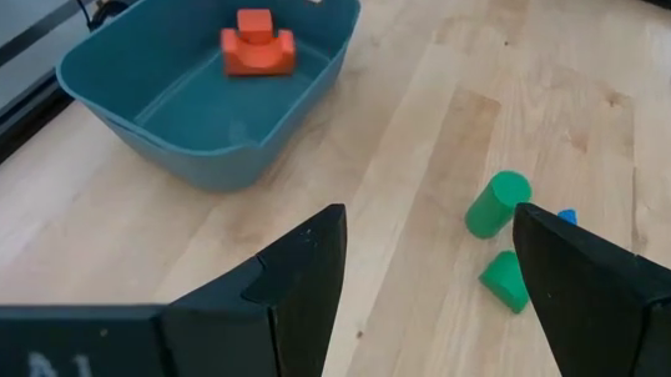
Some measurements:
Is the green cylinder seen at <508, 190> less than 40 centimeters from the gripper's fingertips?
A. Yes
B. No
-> A
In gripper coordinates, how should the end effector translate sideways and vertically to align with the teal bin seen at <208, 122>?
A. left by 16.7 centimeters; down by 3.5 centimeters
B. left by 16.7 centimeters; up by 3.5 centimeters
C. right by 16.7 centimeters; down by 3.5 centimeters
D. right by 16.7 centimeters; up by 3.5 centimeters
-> A
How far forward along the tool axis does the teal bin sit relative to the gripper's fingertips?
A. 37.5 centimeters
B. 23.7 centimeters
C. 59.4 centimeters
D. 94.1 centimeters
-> B
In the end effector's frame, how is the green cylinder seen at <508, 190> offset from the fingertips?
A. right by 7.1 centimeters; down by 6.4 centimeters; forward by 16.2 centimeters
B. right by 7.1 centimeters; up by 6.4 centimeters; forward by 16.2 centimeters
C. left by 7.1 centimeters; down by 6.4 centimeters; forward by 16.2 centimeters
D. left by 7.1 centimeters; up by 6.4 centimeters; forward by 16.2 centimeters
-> A
